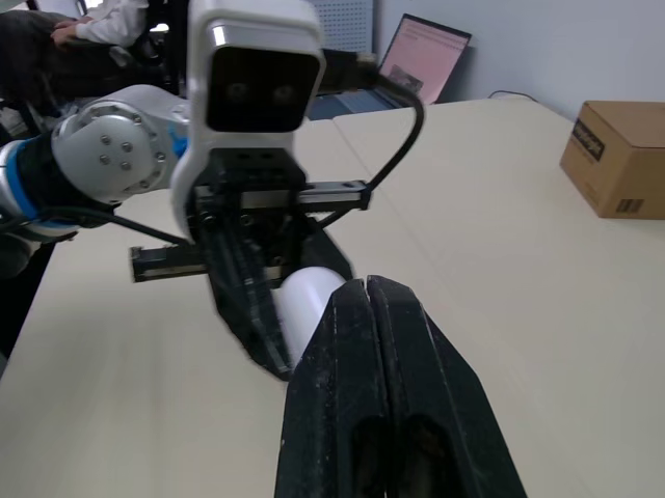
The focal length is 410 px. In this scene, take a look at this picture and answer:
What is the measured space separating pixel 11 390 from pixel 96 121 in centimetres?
24.0

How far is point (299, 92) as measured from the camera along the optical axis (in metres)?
0.15

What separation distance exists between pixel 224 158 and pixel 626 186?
46.7 cm

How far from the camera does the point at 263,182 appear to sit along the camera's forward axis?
15.9 cm

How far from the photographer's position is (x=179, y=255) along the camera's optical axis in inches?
6.67

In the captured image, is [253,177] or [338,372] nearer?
[338,372]

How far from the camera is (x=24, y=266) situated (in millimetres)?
278

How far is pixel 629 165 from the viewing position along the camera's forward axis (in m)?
0.43

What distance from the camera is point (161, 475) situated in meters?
0.26

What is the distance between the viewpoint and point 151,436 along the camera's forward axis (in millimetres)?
284

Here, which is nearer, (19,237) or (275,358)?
(275,358)

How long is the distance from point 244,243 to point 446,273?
0.30 m

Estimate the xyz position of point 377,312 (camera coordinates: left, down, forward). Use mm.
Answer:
(-8, 12, 75)

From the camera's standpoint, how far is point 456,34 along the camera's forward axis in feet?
3.09

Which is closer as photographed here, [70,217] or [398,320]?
[398,320]

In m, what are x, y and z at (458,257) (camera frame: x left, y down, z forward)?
(-0.132, 0.008, 0.431)

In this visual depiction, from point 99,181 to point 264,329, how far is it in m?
0.18

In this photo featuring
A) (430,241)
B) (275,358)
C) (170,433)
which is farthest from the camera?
(430,241)

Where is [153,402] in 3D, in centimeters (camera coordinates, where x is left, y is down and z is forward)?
(13.8, 11.5, 30.5)

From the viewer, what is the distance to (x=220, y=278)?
128mm

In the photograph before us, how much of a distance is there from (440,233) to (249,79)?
0.36 m

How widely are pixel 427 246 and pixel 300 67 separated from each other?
331mm

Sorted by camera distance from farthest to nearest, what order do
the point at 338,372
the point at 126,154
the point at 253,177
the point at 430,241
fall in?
the point at 430,241 > the point at 126,154 > the point at 253,177 > the point at 338,372
